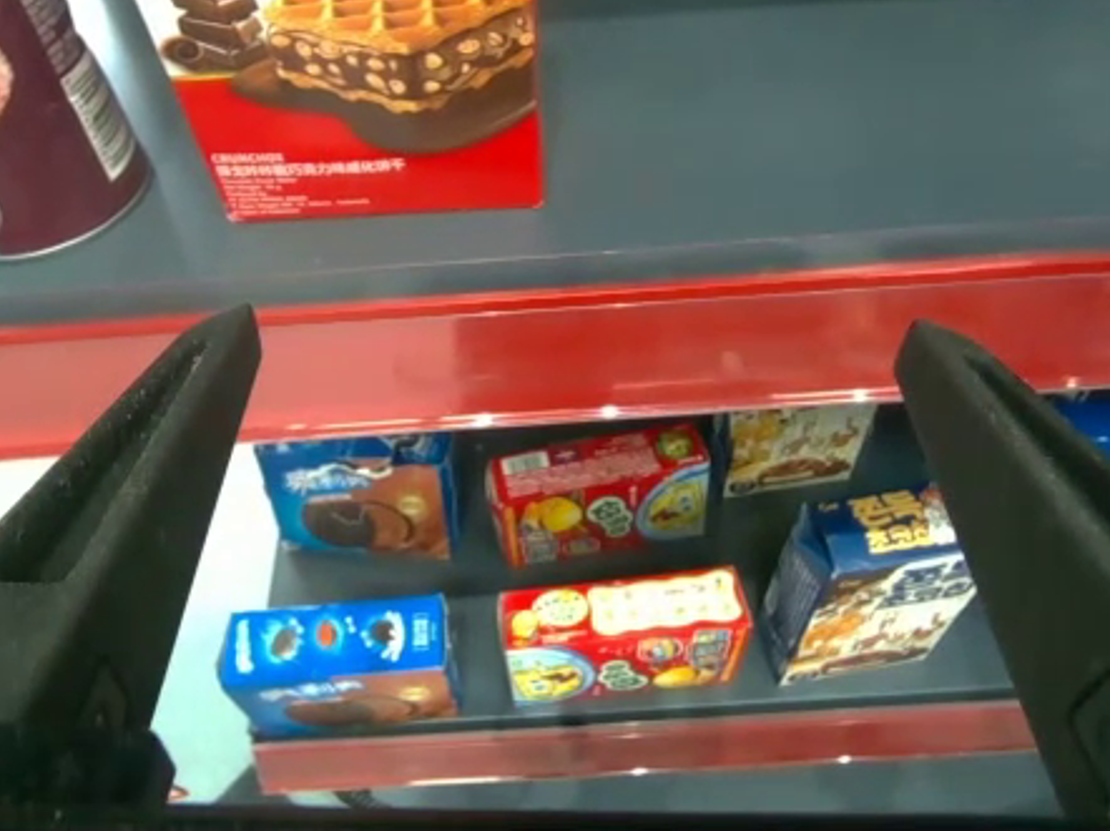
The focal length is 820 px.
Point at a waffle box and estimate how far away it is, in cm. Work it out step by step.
Location: (342, 36)
Opposite edges: (169, 74), (532, 63)
Span in the image = sqrt((532 - 169)**2 + (74 - 63)**2) = 363 px
Real span ~ 9.2 cm
Distance from the camera = focal length * real span / span in the image = 820 * 9.2 / 363 = 20.8 cm
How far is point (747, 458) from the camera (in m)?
0.57
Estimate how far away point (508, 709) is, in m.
0.52
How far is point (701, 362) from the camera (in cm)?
23.5
